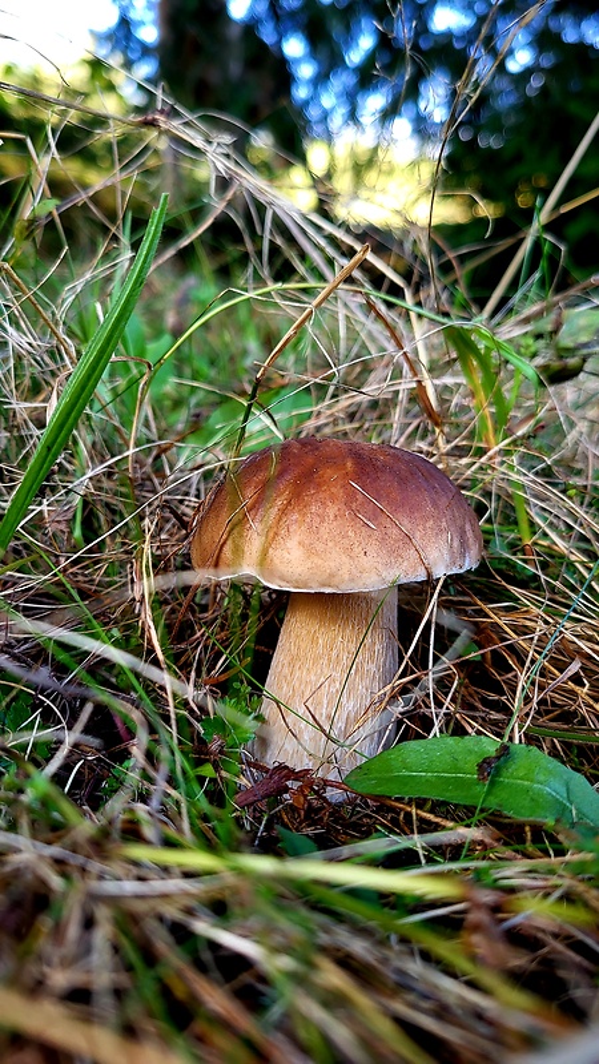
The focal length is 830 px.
depth at the mushroom located at x=333, y=581:
22.2 centimetres.
depth at the mushroom stem located at x=330, y=681:
26.1 centimetres.
depth at pixel x=454, y=593:
30.0 centimetres.
depth at pixel x=332, y=822:
22.0 centimetres.
depth at pixel x=381, y=508:
22.8 centimetres.
depth at pixel x=11, y=891:
14.4 centimetres.
true distance the mushroom located at x=333, y=581 to the mushroom stem located at x=330, y=681:
5.2 centimetres.
true distance pixel x=332, y=822 to pixel x=454, y=593:
10.8 centimetres.
